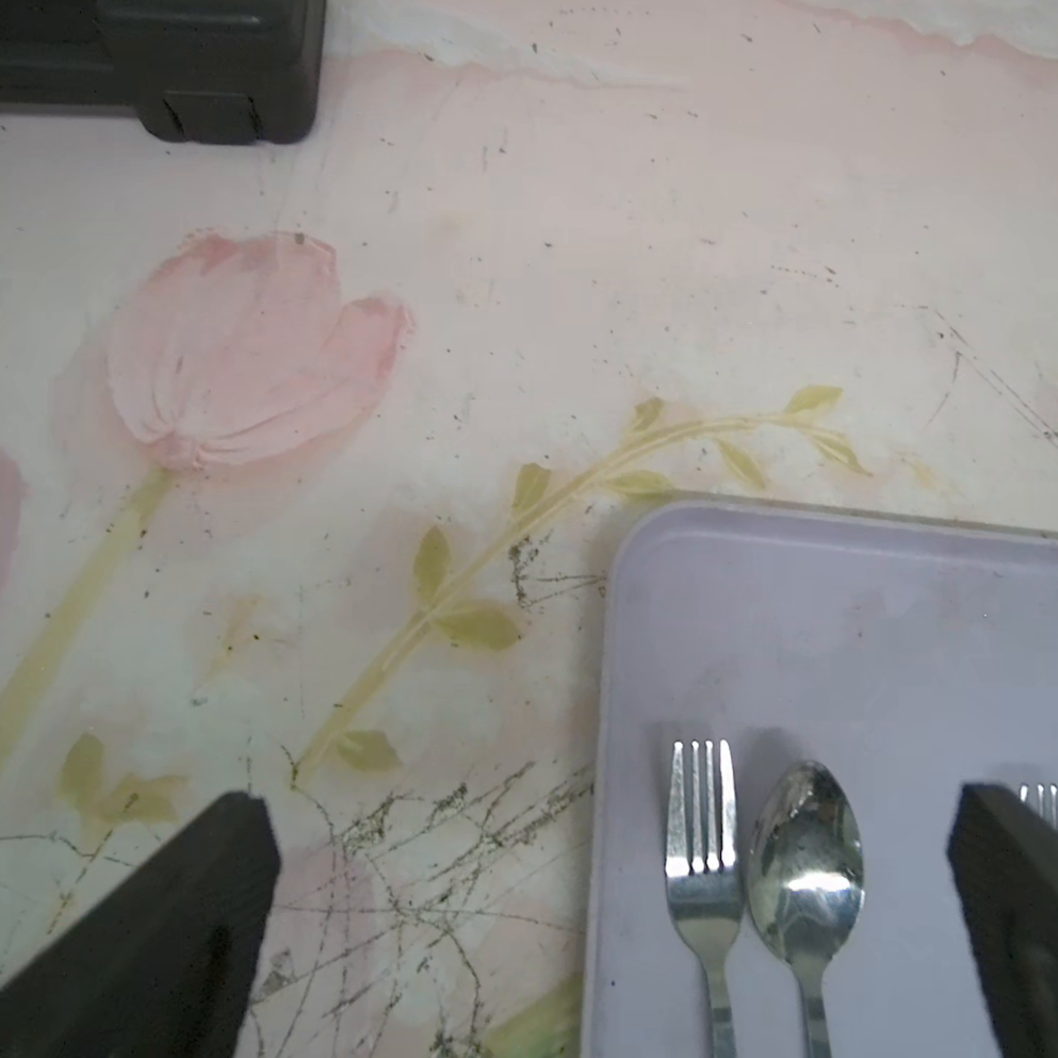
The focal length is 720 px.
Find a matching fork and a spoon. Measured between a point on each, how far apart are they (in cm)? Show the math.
Matching fork: at (706, 904), depth ≈ 21.8 cm
Spoon: at (807, 868), depth ≈ 21.2 cm
Offset in the image plane ≈ 3.2 cm
Depth offset = 21.8 − 21.2 = 0.6 cm
Straight-line distance = √(offset in the image plane² + depth offset²) = √(3.2² + 0.6²) = 3.3 cm
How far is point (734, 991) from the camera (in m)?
0.21
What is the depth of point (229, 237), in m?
0.31
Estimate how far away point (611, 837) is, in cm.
22.5
